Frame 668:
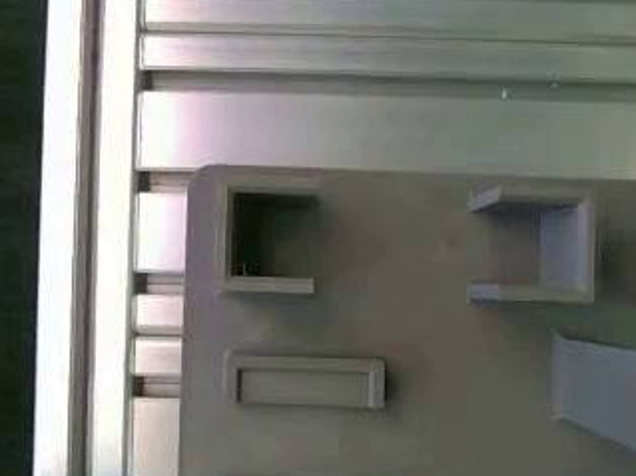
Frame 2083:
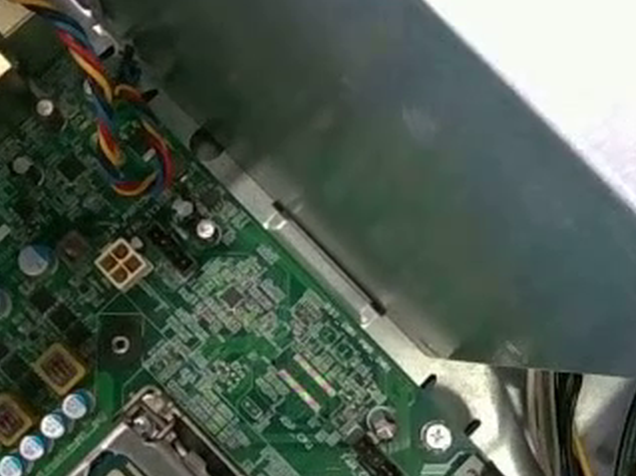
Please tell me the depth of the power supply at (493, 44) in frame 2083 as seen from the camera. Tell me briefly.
The distance between the lens and the power supply at (493, 44) in frame 2083 is 7.9 cm.
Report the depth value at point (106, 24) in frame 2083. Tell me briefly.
In camera coordinates, point (106, 24) in frame 2083 has a depth of 22.0 cm.
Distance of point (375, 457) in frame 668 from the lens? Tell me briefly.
Point (375, 457) in frame 668 appears at a camera distance of 29.9 cm.
